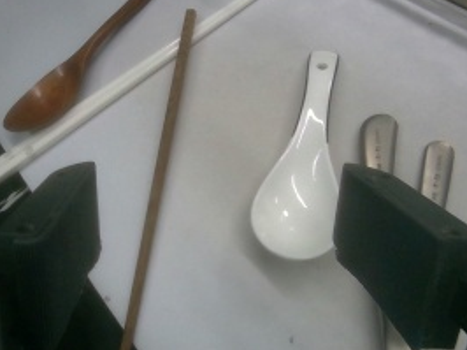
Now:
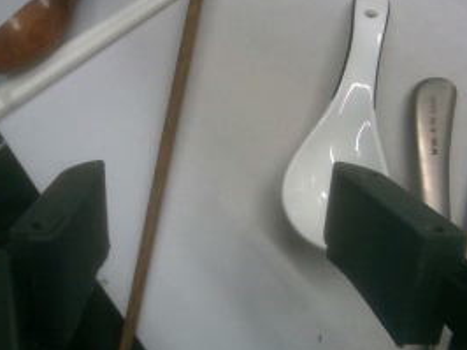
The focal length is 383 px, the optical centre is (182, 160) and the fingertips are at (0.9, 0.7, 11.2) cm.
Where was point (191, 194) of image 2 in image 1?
[178, 222]
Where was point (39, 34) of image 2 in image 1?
[56, 98]
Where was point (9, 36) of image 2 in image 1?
[32, 100]
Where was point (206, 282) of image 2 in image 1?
[192, 295]
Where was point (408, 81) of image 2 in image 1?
[358, 118]
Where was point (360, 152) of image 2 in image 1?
[316, 177]
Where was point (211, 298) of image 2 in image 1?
[197, 308]
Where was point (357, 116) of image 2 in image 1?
[312, 150]
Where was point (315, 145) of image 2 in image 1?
[278, 174]
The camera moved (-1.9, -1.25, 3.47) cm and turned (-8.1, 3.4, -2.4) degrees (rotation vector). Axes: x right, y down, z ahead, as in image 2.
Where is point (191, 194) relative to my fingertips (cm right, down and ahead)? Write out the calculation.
In image 1: (178, 222)
Lens distortion: small
Without the rotation = (178, 222) rotated by (8.1, -3.4, 2.4) degrees = (154, 167)
Disparity in x = 154 − 191 = -37 px
Pixels from centre = 154 − 182 = -28 px
Depth = (focal length × move right − pixels from centre × move ahead) ÷ disparity = (383 × (-1.9) − (-28) × 3.47) ÷ (-37) = (-727.7 − (-97.16)) ÷ (-37) = -630.54 ÷ (-37) = 17.0 cm
Right of the camera = (x − centre x) × depth ÷ focal length = (191 − 182) × 17.0 ÷ 383 = 0.4 cm
Down from the camera = (y − centre y) × depth ÷ focal length = (194 − 160) × 17.0 ÷ 383 = 1.5 cm
Offset = (right, down, depth) − fingertips = (0.4, 1.5, 17.0) − (0.9, 0.7, 11.2) = (-0.5, 0.8, 5.8) cm
Between the fingers? no
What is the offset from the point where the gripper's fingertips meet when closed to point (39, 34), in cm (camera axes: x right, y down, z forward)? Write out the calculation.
In image 1: (56, 98)
Lens distortion: small, but there's too little parallax to triangulate reliably
Depth ≈ 20.3 cm
Right of the camera = (x − centre x) × depth ÷ focal length = (39 − 182) × 20.3 ÷ 383 = -7.6 cm
Down from the camera = (y − centre y) × depth ÷ focal length = (34 − 160) × 20.3 ÷ 383 = -6.7 cm
Offset = (right, down, depth) − fingertips = (-7.6, -6.7, 20.3) − (0.9, 0.7, 11.2) = (-8.5, -7.4, 9.1) cm
Between the fingers? no
